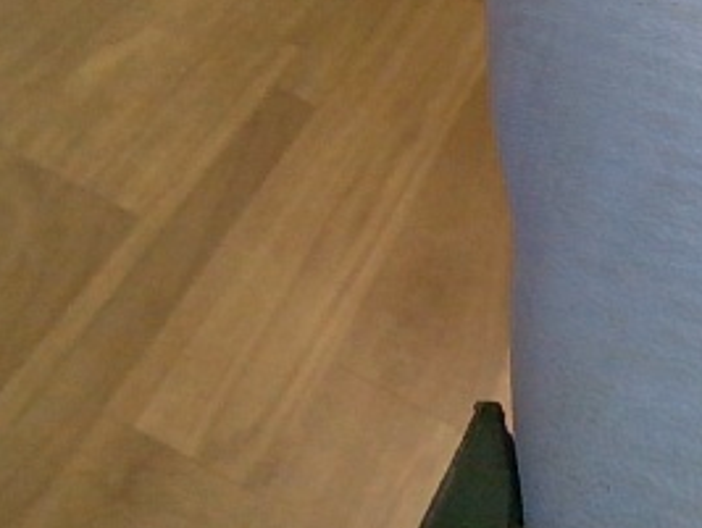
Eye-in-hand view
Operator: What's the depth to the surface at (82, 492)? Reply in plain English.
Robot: Roughly 61 cm.
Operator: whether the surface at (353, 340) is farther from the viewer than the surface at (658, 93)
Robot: yes
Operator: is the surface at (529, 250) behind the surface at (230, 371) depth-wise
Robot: no
